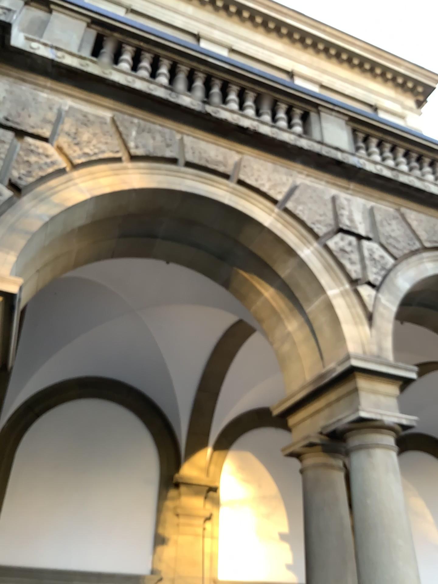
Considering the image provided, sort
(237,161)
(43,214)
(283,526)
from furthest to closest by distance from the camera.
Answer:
(237,161)
(283,526)
(43,214)

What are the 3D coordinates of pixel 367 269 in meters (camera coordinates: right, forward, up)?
(1.34, 4.42, 0.15)

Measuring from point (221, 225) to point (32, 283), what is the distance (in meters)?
1.74

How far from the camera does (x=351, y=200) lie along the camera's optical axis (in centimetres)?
482

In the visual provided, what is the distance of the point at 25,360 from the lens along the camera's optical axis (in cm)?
419

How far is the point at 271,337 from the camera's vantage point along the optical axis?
16.3 ft

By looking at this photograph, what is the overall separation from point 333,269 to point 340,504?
6.28 feet

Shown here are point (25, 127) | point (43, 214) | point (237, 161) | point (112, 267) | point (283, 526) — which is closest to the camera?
point (43, 214)

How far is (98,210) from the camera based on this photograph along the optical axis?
3.88 m

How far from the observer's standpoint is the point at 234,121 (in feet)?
15.1

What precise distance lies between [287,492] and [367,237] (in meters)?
2.40

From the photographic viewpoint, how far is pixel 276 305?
4762 mm

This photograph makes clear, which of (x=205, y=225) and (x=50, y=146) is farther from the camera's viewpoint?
(x=205, y=225)

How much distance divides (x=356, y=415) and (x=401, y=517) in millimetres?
731

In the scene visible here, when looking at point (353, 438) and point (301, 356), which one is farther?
point (301, 356)

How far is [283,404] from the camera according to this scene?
4586 mm

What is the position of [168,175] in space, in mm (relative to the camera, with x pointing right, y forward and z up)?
(-416, 4148, 932)

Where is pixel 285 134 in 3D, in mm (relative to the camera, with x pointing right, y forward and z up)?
(650, 4758, 1467)

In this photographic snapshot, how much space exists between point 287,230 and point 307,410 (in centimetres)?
158

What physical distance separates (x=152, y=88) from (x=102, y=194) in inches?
48.4

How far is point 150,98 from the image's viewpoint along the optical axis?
4.36 meters

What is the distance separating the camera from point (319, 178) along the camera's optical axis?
16.0 ft

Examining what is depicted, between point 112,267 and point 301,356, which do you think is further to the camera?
point 112,267
